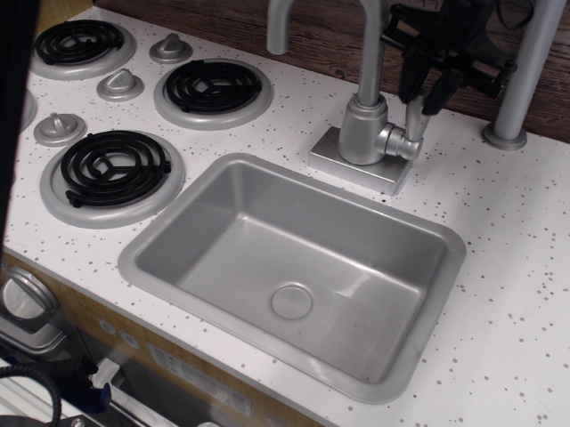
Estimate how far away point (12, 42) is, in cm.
13.0
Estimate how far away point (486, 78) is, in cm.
40.5
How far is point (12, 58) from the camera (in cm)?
13.2
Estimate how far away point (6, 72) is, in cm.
13.3
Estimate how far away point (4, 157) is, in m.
0.144
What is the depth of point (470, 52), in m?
0.391
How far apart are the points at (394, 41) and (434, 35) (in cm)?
3.8
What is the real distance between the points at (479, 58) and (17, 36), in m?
0.336
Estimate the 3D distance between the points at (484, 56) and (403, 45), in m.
0.064
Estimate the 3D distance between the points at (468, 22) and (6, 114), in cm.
32.6
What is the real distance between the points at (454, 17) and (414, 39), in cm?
4.7
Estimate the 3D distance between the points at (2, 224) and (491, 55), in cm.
35.1
